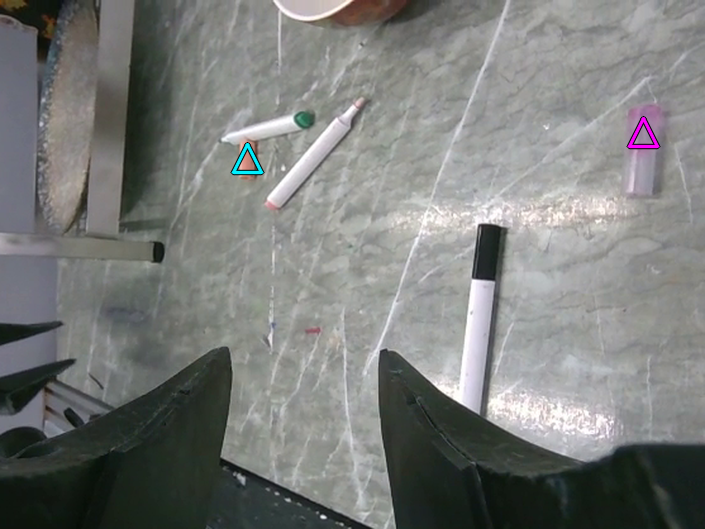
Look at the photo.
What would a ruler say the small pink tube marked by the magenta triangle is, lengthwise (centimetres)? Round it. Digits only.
4
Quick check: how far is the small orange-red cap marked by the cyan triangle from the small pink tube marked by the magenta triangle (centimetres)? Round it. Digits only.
28
